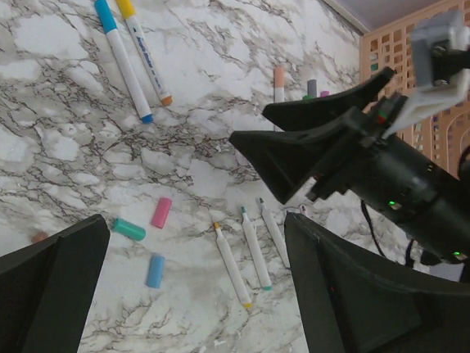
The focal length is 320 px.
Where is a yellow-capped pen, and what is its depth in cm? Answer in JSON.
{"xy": [124, 4], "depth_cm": 31.5}
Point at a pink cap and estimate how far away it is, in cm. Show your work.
Location: (164, 202)
Endpoints: (156, 226), (167, 198)
Size in pixels = sqrt((167 - 156)^2 + (226 - 198)^2) = 30 px
Real size: about 3.0 cm
Depth = focal length * real size / size in pixels = 320 * 3.0 / 30 = 32.0 cm
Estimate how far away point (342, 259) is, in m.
0.090
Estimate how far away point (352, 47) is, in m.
0.601
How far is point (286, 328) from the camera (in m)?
0.431
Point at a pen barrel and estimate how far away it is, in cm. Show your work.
Location: (134, 28)
Endpoints: (129, 16), (165, 98)
Size in pixels = sqrt((165 - 129)^2 + (98 - 16)^2) = 90 px
Real size: about 8.6 cm
Depth = focal length * real size / size in pixels = 320 * 8.6 / 90 = 30.6 cm
